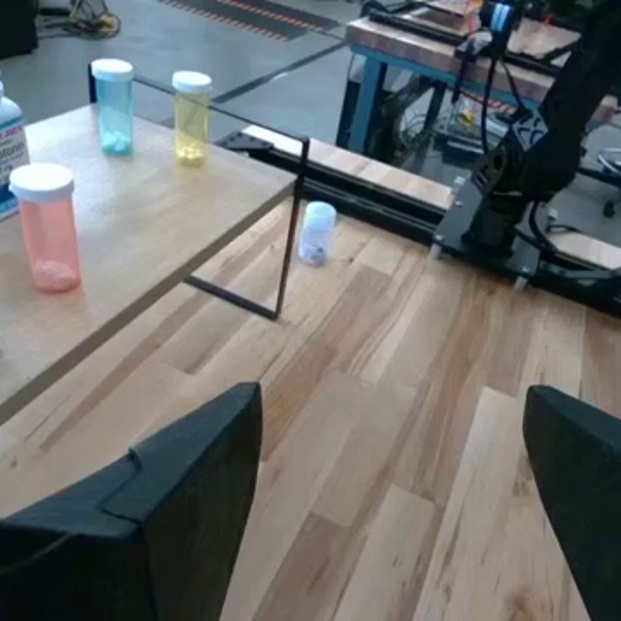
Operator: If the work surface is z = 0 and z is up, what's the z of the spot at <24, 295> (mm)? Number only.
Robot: 148
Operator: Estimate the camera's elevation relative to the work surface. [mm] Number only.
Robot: 349
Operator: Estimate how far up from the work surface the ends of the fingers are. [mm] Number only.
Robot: 268
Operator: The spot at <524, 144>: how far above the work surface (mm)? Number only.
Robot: 151
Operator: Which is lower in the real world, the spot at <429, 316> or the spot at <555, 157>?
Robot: spot at <429, 316>
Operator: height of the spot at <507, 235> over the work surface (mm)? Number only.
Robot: 44
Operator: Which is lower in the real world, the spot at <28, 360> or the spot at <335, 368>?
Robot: spot at <335, 368>
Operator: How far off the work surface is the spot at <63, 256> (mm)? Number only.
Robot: 168
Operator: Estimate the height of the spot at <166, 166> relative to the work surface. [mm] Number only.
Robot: 148
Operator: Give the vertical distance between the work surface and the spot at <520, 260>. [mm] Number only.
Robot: 25
